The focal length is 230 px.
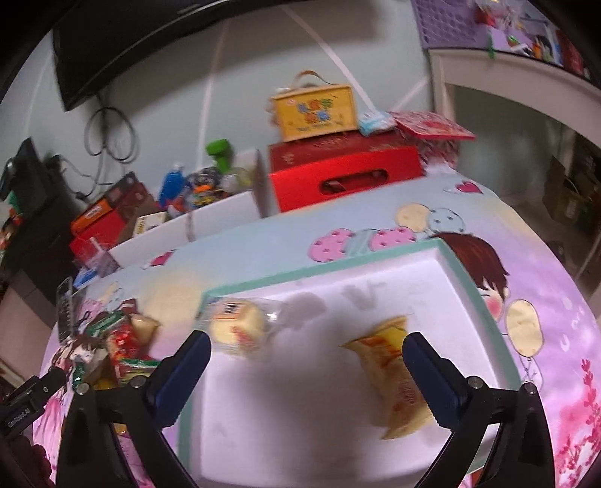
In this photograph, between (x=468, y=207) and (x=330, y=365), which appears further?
(x=468, y=207)

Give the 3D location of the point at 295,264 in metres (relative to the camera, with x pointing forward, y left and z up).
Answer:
(0.302, 0.011, 0.000)

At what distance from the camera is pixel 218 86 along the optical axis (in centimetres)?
47.1

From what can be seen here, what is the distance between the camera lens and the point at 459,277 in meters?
0.20

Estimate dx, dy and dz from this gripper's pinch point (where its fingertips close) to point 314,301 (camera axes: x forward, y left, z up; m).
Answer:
(0.121, -0.011, -0.003)

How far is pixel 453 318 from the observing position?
190mm

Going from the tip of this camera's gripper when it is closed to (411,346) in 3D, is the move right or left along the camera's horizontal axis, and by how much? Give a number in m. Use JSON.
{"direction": "right", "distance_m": 0.048}

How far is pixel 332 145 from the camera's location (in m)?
0.48

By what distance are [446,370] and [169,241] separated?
0.51 meters

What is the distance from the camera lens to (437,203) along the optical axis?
307mm

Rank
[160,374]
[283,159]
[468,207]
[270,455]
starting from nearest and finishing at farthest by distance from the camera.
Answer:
[160,374] → [270,455] → [468,207] → [283,159]

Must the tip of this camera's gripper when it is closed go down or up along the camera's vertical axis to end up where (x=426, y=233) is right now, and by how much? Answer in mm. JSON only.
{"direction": "up", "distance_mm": 79}

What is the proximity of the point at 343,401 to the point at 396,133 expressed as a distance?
58.3 cm

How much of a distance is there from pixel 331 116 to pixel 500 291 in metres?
0.53

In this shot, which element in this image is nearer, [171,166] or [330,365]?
[330,365]

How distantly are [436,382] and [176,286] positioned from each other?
1.179 feet

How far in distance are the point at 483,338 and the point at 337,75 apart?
0.69 meters

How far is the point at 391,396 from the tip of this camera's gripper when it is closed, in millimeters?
79

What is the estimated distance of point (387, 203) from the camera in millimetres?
344

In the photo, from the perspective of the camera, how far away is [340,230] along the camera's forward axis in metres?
0.33

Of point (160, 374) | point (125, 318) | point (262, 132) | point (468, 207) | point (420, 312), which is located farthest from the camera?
point (262, 132)

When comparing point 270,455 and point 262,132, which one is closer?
point 270,455

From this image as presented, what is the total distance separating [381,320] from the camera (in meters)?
0.21

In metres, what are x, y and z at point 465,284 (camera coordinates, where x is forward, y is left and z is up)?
(0.191, -0.163, -0.020)

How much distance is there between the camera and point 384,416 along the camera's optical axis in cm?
15.0

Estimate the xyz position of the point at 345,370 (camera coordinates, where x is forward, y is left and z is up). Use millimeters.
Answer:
(189, -36, -94)

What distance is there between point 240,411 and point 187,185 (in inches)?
25.56
